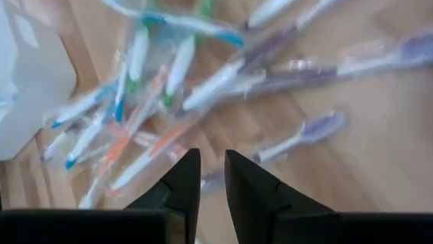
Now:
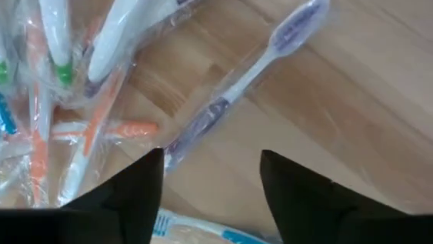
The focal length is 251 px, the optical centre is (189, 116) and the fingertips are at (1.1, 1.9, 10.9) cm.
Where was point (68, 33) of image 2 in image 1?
[181, 79]
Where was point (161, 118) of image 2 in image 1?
[209, 155]
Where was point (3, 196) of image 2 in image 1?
[77, 165]
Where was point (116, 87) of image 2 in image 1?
[191, 122]
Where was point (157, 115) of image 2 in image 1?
[207, 152]
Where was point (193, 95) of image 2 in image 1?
[239, 146]
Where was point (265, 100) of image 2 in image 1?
[285, 167]
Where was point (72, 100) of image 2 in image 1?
[163, 117]
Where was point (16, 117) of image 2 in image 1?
[123, 114]
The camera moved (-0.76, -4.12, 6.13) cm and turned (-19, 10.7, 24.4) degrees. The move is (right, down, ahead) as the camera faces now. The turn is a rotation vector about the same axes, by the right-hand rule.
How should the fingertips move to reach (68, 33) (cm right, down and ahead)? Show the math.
Same point in image 1: (181, 79)
Lens distortion: small
With the camera's turn undone = (181, 79) rotated by (19, -10.7, -24.4) degrees = (95, 5)
Disparity in y = 5 - 33 = -28 px
Pixels from centre = 5 - 116 = -111 px
Depth = (focal length · move down - pixels from centre · move ahead) / disparity = (251 · (-4.12) - (-111) · 6.13) / (-28) = (-1034.12 - (-680.43)) / (-28) = -353.69 / (-28) = 12.6 cm
Right of the camera = (x - centre x) · depth / focal length = (68 - 189) · 12.6 / 251 = -6.1 cm
Down from the camera = (y - centre y) · depth / focal length = (33 - 116) · 12.6 / 251 = -4.2 cm
Offset = (right, down, depth) - fingertips = (-6.1, -4.2, 12.6) - (1.1, 1.9, 10.9) = (-7.2, -6.1, 1.7) cm
Would closing now pinch that exact spot? no
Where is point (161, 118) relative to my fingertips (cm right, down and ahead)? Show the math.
Same point in image 1: (209, 155)
Lens distortion: small
With the camera's turn undone = (209, 155) rotated by (19, -10.7, -24.4) degrees = (160, 71)
Disparity in y = 71 - 118 = -47 px
Pixels from centre = 71 - 116 = -45 px
Depth = (focal length · move down - pixels from centre · move ahead) / disparity = (251 · (-4.12) - (-45) · 6.13) / (-47) = (-1034.12 - (-275.85)) / (-47) = -758.27 / (-47) = 16.1 cm
Right of the camera = (x - centre x) · depth / focal length = (161 - 189) · 16.1 / 251 = -1.8 cm
Down from the camera = (y - centre y) · depth / focal length = (118 - 116) · 16.1 / 251 = 0.1 cm
Offset = (right, down, depth) - fingertips = (-1.8, 0.1, 16.1) - (1.1, 1.9, 10.9) = (-2.9, -1.8, 5.2) cm
Would closing now pinch that exact spot? no
